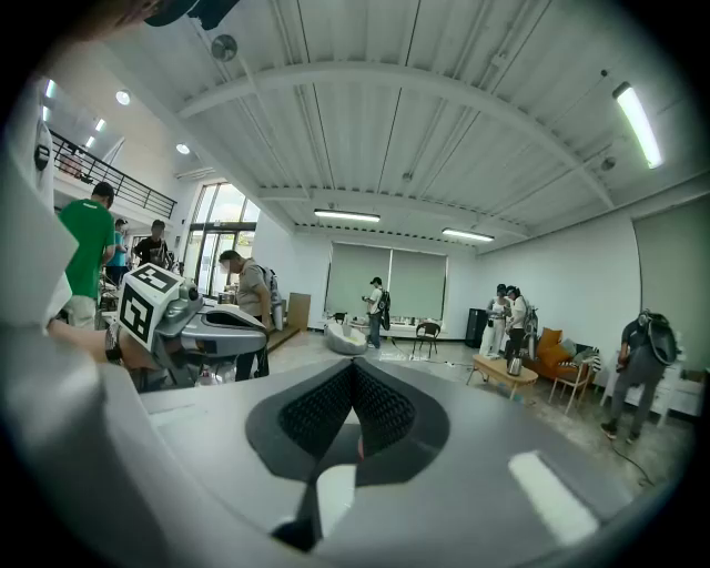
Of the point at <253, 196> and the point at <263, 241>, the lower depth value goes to the point at <253, 196>.
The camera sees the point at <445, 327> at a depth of 4.41 metres.
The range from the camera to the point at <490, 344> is 2.49 metres.
